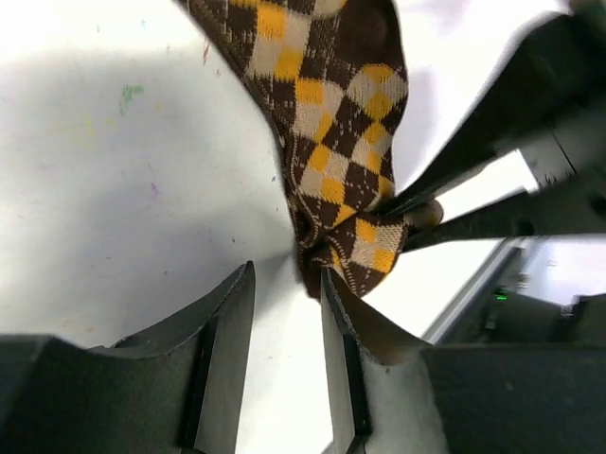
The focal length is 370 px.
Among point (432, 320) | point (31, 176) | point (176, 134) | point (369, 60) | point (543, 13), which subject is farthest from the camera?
point (543, 13)

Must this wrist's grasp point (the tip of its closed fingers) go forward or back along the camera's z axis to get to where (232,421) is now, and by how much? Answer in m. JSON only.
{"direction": "back", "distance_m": 0.042}

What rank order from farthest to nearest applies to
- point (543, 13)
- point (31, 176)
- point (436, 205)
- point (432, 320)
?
1. point (543, 13)
2. point (432, 320)
3. point (436, 205)
4. point (31, 176)

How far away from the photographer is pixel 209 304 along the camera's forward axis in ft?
0.33

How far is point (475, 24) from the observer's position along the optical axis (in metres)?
0.26

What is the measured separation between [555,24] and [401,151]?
131 millimetres

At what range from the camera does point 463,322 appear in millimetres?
334

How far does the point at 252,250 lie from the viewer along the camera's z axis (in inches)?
6.14

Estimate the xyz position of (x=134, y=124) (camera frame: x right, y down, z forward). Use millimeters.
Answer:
(-51, -32, 113)

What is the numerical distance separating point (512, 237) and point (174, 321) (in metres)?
0.12

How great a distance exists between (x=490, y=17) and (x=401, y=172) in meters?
0.16

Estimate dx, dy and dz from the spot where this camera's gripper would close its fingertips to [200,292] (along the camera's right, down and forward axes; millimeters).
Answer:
(-33, 7, -8)

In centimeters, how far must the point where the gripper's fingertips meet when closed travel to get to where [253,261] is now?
1.7

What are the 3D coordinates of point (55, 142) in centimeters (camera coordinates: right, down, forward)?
(-6.7, -2.4, 10.0)

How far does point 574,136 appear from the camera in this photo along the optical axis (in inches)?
4.71

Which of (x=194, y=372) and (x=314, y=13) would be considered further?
(x=314, y=13)

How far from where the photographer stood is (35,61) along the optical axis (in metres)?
0.09

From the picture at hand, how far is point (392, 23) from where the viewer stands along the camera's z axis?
0.564 feet

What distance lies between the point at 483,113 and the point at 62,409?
138 millimetres

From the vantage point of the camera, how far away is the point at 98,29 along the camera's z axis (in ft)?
0.33

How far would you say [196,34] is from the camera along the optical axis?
4.78 inches

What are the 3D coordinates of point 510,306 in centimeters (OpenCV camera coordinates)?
(20.3, 7.5, 35.6)

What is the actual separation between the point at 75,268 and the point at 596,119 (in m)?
0.16

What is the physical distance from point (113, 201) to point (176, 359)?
0.231 feet

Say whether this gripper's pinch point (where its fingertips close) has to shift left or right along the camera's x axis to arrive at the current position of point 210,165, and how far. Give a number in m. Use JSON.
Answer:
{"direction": "left", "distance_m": 0.027}

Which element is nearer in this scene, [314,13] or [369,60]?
[314,13]
